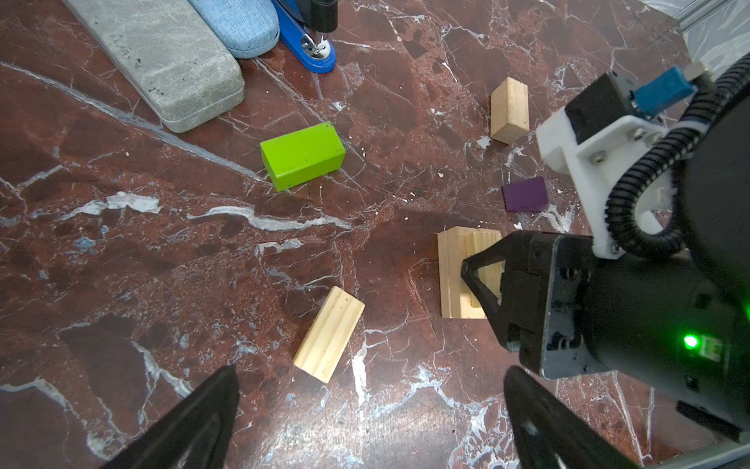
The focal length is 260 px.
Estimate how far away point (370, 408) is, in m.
0.211
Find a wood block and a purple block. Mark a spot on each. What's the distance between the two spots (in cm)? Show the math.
Wood block: at (326, 339), depth ≈ 19.9 cm
Purple block: at (524, 194), depth ≈ 29.3 cm
Difference across the image ≈ 23.4 cm
Depth difference = 29.3 − 19.9 = 9.4 cm
Straight-line distance = √(difference across the image² + depth difference²) = √(23.4² + 9.4²) = 25.2 cm
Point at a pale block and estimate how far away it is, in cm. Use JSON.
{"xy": [457, 245], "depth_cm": 23.6}
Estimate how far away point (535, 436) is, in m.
0.079
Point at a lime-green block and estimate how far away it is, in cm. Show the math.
Location: (306, 153)
Edges: (266, 168), (340, 140)
Apparent size = √((340 − 266)² + (168 − 140)²) = 79 px
True size ≈ 6.3 cm
Distance = focal length × true size ÷ apparent size = 260 × 6.3 ÷ 79 = 20.7 cm
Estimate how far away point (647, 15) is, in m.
0.525
